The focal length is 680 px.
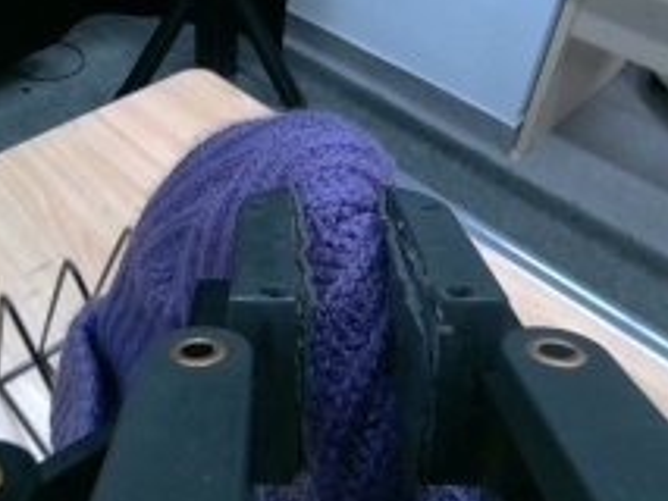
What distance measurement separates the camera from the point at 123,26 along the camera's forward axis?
6.172ft

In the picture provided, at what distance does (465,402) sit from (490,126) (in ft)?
5.251

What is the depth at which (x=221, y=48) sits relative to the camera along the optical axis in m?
1.617

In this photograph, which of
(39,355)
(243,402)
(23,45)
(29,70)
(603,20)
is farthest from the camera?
(29,70)

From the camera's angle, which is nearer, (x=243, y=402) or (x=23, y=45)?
(x=243, y=402)

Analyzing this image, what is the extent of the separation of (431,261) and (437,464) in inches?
0.95

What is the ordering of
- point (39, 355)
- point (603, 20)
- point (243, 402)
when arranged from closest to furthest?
point (243, 402), point (39, 355), point (603, 20)

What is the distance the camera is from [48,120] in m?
1.562

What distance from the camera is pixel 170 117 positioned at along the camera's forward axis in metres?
0.657

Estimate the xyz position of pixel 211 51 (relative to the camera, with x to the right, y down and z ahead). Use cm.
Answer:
(-30.1, -48.8, 162.3)

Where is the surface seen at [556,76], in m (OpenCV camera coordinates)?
(0.483, -0.382, 1.504)

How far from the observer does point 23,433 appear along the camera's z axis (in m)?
0.422

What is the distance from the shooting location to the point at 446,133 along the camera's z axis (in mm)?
1652

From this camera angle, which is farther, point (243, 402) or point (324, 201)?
point (324, 201)

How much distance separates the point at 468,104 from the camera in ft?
5.318

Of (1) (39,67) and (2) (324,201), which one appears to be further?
(1) (39,67)

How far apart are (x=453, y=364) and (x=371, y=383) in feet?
0.059

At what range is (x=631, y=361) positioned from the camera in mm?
511

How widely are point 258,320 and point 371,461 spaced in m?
0.030

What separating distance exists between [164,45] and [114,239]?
1.111m

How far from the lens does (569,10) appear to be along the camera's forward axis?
1375 millimetres

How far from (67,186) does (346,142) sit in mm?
499

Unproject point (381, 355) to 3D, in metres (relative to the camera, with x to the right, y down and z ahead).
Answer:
(0.006, 0.014, 0.096)
